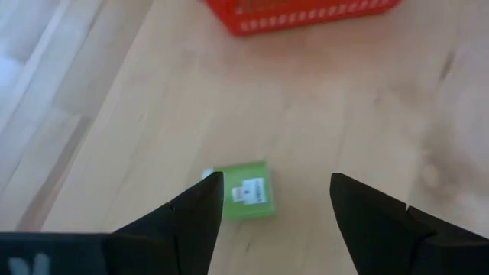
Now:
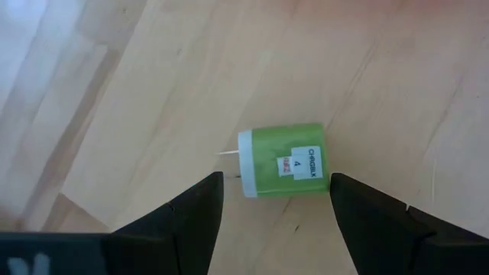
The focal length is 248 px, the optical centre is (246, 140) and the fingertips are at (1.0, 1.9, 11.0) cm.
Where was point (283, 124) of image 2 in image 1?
[233, 164]
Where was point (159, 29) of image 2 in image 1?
[125, 98]
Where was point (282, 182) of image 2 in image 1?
[236, 207]
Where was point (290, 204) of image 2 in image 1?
[241, 227]
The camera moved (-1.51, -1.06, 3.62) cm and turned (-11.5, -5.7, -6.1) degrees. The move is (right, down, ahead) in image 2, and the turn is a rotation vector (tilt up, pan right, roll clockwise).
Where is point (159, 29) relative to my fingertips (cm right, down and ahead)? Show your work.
Match in image 1: (125, 98)
Lens distortion: small
Without the rotation = (125, 98) rotated by (11.5, 5.7, 6.1) degrees = (156, 35)
Shift in y = 35 - 29 = 6 px, too small to triangulate
Depth ~ 15.6 cm
Right of the camera = (x - centre x) * depth / focal length = (159 - 246) * 15.6 / 248 = -5.5 cm
Down from the camera = (y - centre y) * depth / focal length = (29 - 140) * 15.6 / 248 = -7.0 cm
Offset = (right, down, depth) - fingertips = (-5.5, -7.0, 15.6) - (1.0, 1.9, 11.0) = (-6.5, -8.9, 4.6) cm
If I closed now, would that point be between the fingertips? no
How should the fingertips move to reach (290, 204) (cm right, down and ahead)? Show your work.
Match in image 1: (241, 227)
Lens distortion: small
Without the rotation = (241, 227) rotated by (11.5, 5.7, 6.1) degrees = (259, 175)
Shift in x = 259 - 290 = -31 px
Pixels from centre = 259 - 246 = 13 px
Depth = (focal length * move right - pixels from centre * move ahead) / shift = (248 * (-1.51) - 13 * 3.62) / (-31) = (-374.48 - 47.06) / (-31) = -421.54 / (-31) = 13.6 cm
Right of the camera = (x - centre x) * depth / focal length = (290 - 246) * 13.6 / 248 = 2.4 cm
Down from the camera = (y - centre y) * depth / focal length = (204 - 140) * 13.6 / 248 = 3.5 cm
Offset = (right, down, depth) - fingertips = (2.4, 3.5, 13.6) - (1.0, 1.9, 11.0) = (1.4, 1.6, 2.6) cm
If I closed now, would that point be between the fingertips? no
